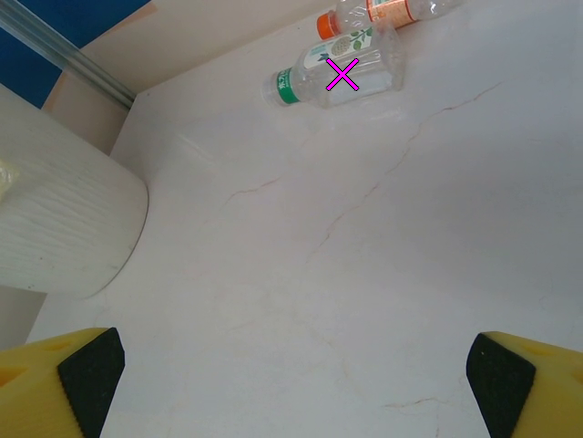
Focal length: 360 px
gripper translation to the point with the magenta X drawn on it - Right: 4.9 cm; up: 4.0 cm; forward: 32.4 cm.
